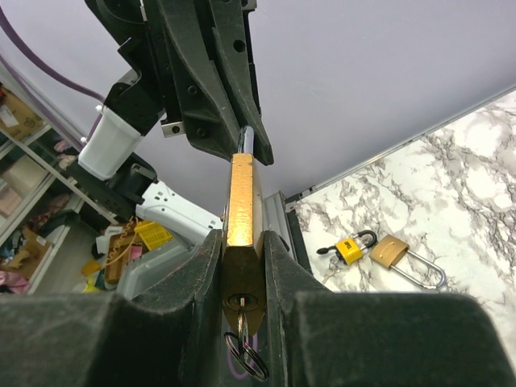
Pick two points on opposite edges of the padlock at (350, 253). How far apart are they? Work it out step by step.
Actual size: about 4.4 cm
Endpoints: (345, 240), (353, 261)
Size in pixels = sqrt((353 - 345)^2 + (261 - 240)^2) = 22 px
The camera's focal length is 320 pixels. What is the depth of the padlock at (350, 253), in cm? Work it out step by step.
Depth = focal length * actual size / size in pixels = 320 * 4.4 / 22 = 64.0 cm
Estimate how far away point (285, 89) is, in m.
0.69
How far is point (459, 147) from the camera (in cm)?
64.8
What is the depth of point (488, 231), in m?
0.50
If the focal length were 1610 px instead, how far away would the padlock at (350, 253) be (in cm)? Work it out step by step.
Depth = focal length * actual size / size in pixels = 1610 * 4.4 / 22 = 322.0 cm
